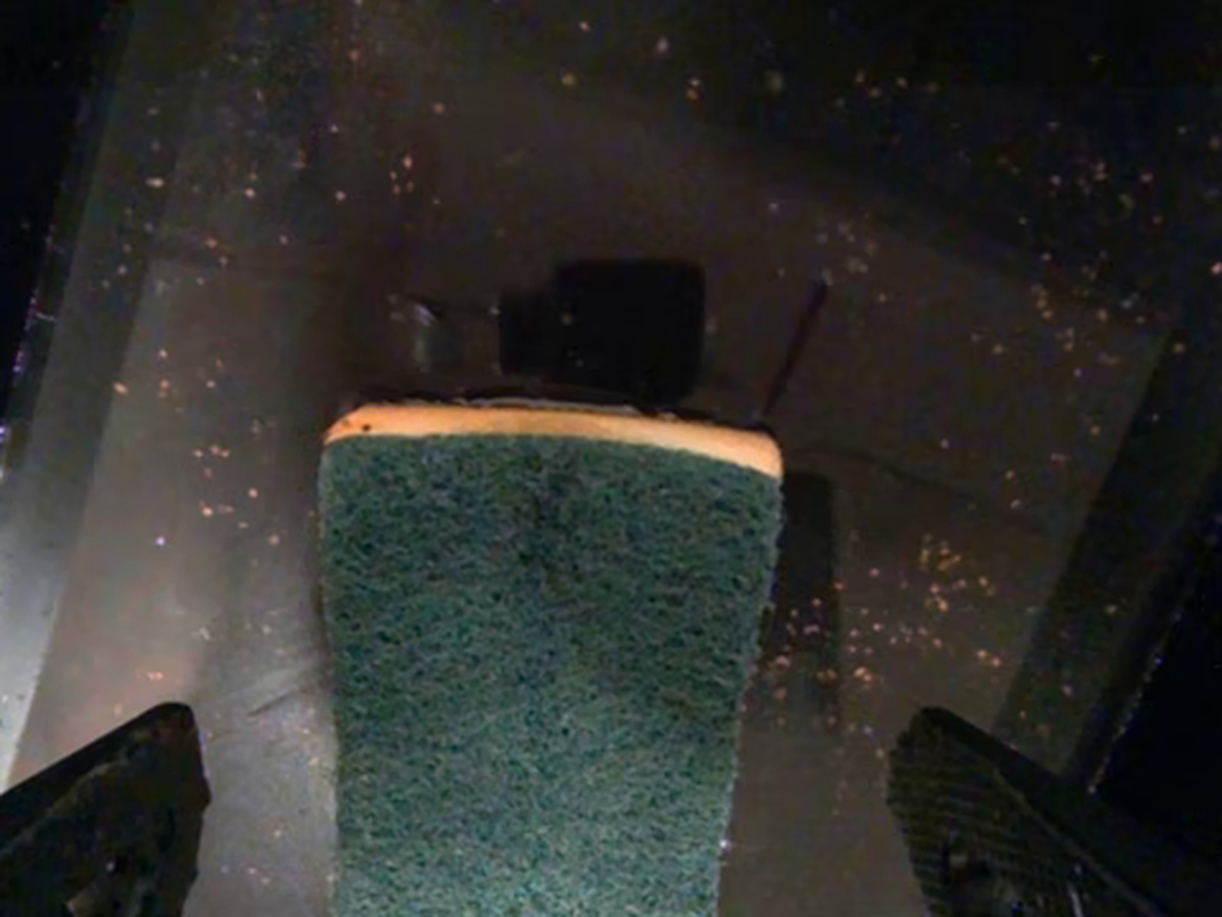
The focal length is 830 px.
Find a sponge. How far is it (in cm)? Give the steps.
Position in the image: (551, 559)
Opposite edges: (334, 662), (752, 662)
Size in the image = 752 - 334 = 418 px
Real size ~ 5.4 cm
Depth = focal length * real size / size in the image = 830 * 5.4 / 418 = 10.7 cm
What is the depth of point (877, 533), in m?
0.121
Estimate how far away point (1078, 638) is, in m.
0.122
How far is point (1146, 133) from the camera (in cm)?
11.1
